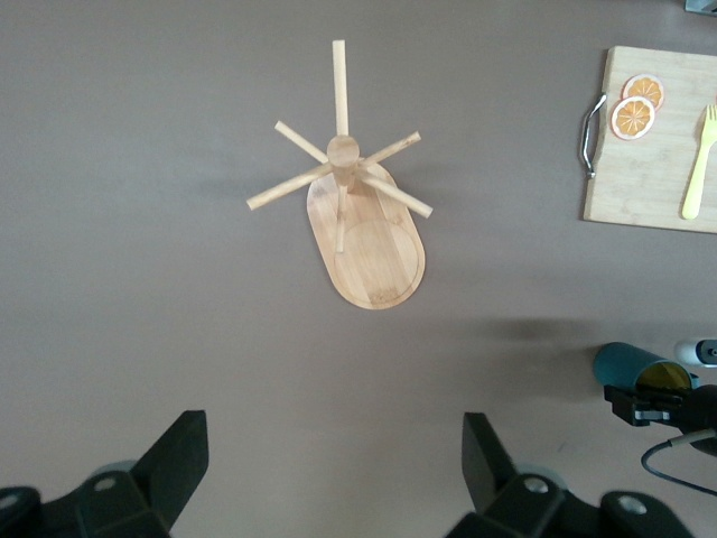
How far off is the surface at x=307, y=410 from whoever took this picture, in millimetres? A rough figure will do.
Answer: 651 mm.
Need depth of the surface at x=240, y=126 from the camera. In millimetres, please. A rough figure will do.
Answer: 598 mm.
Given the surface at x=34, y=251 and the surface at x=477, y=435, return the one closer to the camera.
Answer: The surface at x=477, y=435.
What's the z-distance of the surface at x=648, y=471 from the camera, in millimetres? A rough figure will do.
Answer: 664 mm.
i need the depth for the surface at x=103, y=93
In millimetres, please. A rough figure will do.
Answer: 585 mm.
